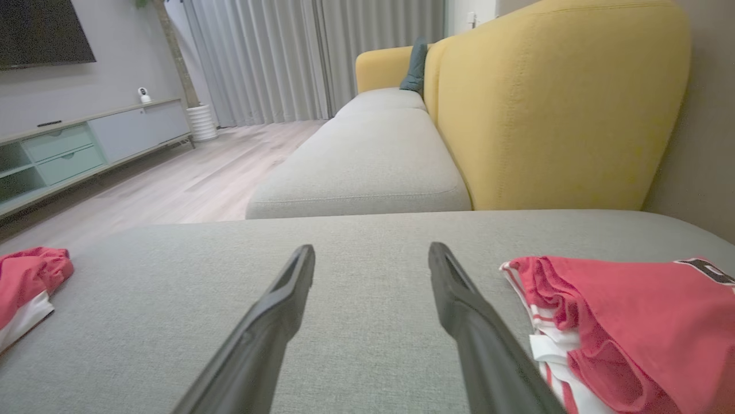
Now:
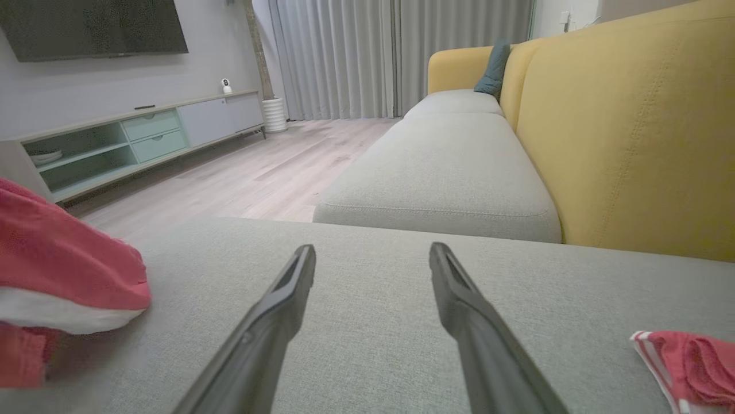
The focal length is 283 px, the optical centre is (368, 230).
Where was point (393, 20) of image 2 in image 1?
[317, 22]
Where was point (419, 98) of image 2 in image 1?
[350, 98]
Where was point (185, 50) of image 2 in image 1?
[92, 59]
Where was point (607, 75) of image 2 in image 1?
[488, 64]
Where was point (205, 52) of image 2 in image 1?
[115, 60]
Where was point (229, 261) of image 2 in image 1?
[152, 263]
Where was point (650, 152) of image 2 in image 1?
[523, 126]
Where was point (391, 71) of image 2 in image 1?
[321, 72]
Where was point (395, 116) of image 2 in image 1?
[330, 117]
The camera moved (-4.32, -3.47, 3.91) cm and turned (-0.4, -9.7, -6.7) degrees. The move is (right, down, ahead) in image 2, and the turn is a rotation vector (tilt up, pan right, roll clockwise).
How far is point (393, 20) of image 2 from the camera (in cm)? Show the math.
In image 1: (317, 22)
Lens distortion: small
With the camera's turn undone = (317, 22) rotated by (0.4, 9.7, 6.7) degrees = (390, 19)
Disparity in x = 390 - 393 = -3 px, too small to triangulate
Estimated depth: about 317.1 cm
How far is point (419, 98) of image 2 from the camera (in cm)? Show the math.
In image 1: (350, 98)
Lens distortion: small
With the camera's turn undone = (350, 98) rotated by (0.4, 9.7, 6.7) degrees = (414, 96)
Disparity in x = 414 - 419 = -5 px, too small to triangulate
Estimated depth: about 350.2 cm
